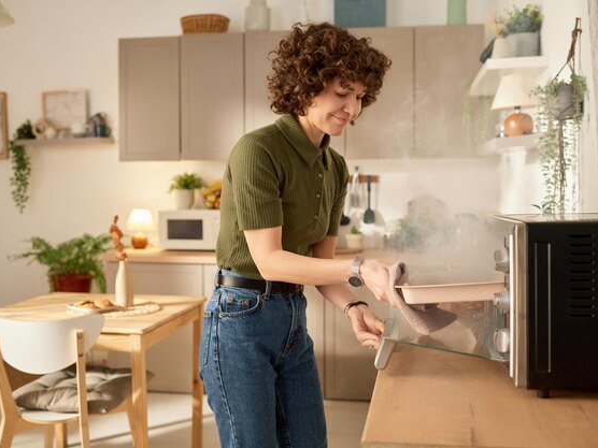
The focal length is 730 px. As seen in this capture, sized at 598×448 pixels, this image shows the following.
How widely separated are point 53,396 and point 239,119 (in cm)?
220

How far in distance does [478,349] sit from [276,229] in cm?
52

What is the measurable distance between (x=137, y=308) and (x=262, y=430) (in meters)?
1.41

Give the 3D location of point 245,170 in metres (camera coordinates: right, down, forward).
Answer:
(-0.12, -0.12, 1.63)

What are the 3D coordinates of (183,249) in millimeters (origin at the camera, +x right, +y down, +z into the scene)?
(-695, 155, 4402)

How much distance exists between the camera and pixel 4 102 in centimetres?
497

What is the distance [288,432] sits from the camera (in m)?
1.83

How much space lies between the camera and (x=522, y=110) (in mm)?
3350

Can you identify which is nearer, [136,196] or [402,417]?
[402,417]

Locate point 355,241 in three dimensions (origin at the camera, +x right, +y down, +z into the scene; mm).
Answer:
(337, 103, 4371)

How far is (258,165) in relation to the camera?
1630 millimetres

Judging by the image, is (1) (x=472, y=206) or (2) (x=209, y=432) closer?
(2) (x=209, y=432)

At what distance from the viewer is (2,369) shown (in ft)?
8.11

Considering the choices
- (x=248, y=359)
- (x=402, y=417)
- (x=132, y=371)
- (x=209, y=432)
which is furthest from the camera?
(x=209, y=432)

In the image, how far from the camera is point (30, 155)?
16.4 feet

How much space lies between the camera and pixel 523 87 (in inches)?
116

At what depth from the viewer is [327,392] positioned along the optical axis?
4.05 m

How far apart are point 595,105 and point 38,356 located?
189 centimetres

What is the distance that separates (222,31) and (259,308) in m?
3.08

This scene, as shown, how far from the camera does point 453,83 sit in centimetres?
418

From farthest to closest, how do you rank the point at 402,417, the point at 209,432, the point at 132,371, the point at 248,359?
the point at 209,432
the point at 132,371
the point at 248,359
the point at 402,417

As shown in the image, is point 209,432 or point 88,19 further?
point 88,19

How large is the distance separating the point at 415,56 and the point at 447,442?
3.46 meters
